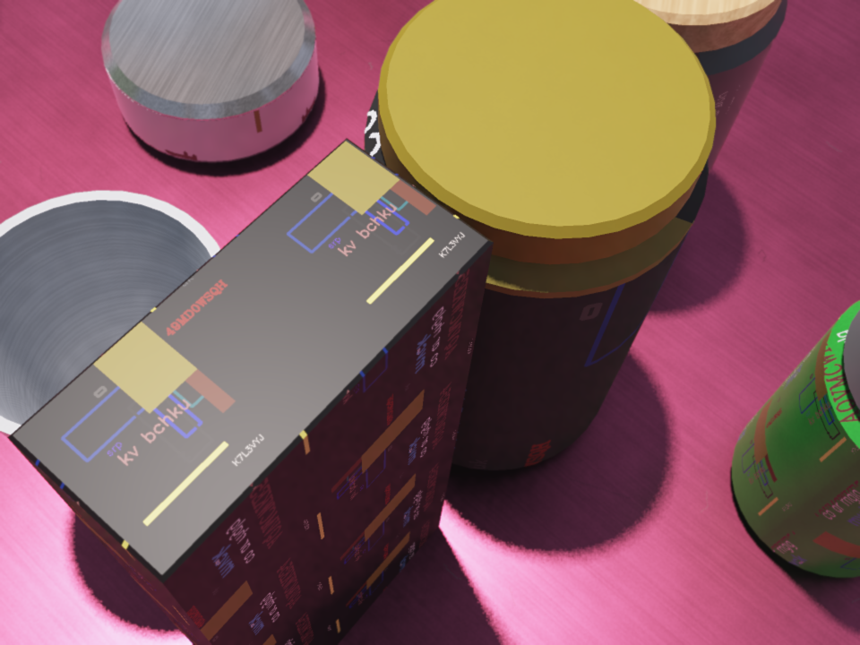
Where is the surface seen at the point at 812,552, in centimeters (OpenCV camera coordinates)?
(12.3, 7.4, 32.0)

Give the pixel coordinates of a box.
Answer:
[280, 412]

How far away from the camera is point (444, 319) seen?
0.612 feet

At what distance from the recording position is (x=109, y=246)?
286 millimetres

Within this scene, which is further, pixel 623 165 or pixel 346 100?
pixel 346 100

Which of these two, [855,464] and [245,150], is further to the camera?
[245,150]

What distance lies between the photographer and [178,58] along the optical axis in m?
0.387

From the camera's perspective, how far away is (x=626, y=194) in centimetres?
22.4

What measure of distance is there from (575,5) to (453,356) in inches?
4.02

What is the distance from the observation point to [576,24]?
248mm

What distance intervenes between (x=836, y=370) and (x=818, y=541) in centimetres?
6.8

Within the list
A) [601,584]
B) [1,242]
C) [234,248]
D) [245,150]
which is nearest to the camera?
[234,248]

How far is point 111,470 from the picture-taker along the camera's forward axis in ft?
0.515

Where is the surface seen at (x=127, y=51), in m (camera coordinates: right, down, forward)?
(-0.118, -0.106, 0.388)

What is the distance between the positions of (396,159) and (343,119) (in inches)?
7.82

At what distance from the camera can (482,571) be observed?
33.3 cm

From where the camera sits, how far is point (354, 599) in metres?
0.293

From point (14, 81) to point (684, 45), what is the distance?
300 millimetres

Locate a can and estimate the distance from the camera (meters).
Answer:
(212,73), 0.384 meters
